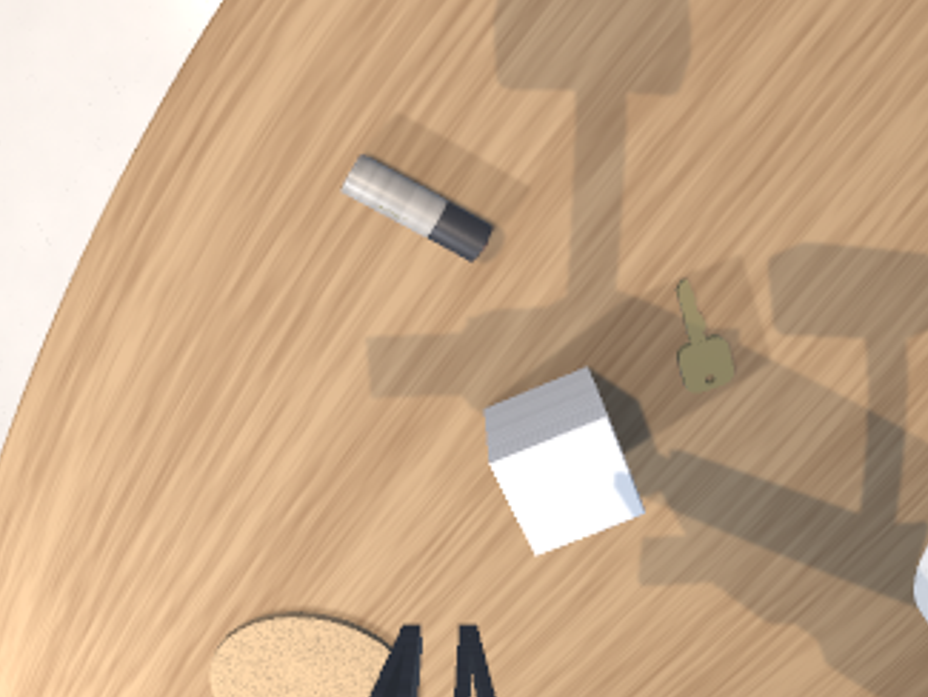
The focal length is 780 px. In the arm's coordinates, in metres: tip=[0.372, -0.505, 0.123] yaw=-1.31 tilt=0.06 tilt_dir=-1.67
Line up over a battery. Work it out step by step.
Battery: at (418, 207)
Where the gripper would land: (443, 310)
Gap right in the picture ≈ -0.007 m
Gap up in the picture ≈ 0.041 m
Picture right, in the arm's axes = (cos(yaw), sin(yaw)) = (cos(-1.31), sin(-1.31)) = (0.258, -0.966)
Picture up, in the arm's axes = (-sin(yaw), cos(yaw)) = (0.966, 0.258)
Move = gap right × picture right + gap up × picture up = -0.007 × (0.258, -0.966) + 0.041 × (0.966, 0.258) = (0.038, 0.017) m
Target = tip + move = (0.372, -0.505) + (0.038, 0.017) = (0.410, -0.488) m
Distance to move = √(0.038² + 0.017²) = 0.042 m
Lined up before the move (within 0.02 m)? 0.042 ≥ 0.02, so no
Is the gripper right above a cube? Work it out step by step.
Cube: at (561, 461)
Where the gripper would land: (443, 310)
Gap right in the picture ≈ 0.037 m
Gap up in the picture ≈ -0.039 m
Picture right, in the arm's axes = (cos(yaw), sin(yaw)) = (cos(-1.31), sin(-1.31)) = (0.258, -0.966)
Picture up, in the arm's axes = (-sin(yaw), cos(yaw)) = (0.966, 0.258)
Move = gap right × picture right + gap up × picture up = 0.037 × (0.258, -0.966) + (-0.039) × (0.966, 0.258) = (-0.028, -0.046) m
Target = tip + move = (0.372, -0.505) + (-0.028, -0.046) = (0.344, -0.551) m
Distance to move = √((-0.028)² + (-0.046)²) = 0.054 m
Lined up (within 0.02 m)? 0.054 ≥ 0.02, so no
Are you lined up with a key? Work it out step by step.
Key: at (700, 349)
Where the gripper would land: (443, 310)
Gap right in the picture ≈ 0.094 m
Gap up in the picture ≈ -0.016 m
Picture right, in the arm's axes = (cos(yaw), sin(yaw)) = (cos(-1.31), sin(-1.31)) = (0.258, -0.966)
Picture up, in the arm's axes = (-sin(yaw), cos(yaw)) = (0.966, 0.258)
Move = gap right × picture right + gap up × picture up = 0.094 × (0.258, -0.966) + (-0.016) × (0.966, 0.258) = (0.009, -0.095) m
Target = tip + move = (0.372, -0.505) + (0.009, -0.095) = (0.381, -0.600) m
Distance to move = √(0.009² + (-0.095)²) = 0.095 m
Lined up (within 0.02 m)? 0.095 ≥ 0.02, so no
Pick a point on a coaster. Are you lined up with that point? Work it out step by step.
Coaster: at (298, 681)
Where the gripper would land: (443, 310)
Gap right in the picture ≈ -0.077 m
Gap up in the picture ≈ -0.177 m
Picture right, in the arm's axes = (cos(yaw), sin(yaw)) = (cos(-1.31), sin(-1.31)) = (0.258, -0.966)
Picture up, in the arm's axes = (-sin(yaw), cos(yaw)) = (0.966, 0.258)
Move = gap right × picture right + gap up × picture up = -0.077 × (0.258, -0.966) + (-0.177) × (0.966, 0.258) = (-0.191, 0.029) m
Target = tip + move = (0.372, -0.505) + (-0.191, 0.029) = (0.181, -0.476) m
Distance to move = √((-0.191)² + 0.029²) = 0.193 m
Lined up (within 0.02 m)? 0.193 ≥ 0.02, so no
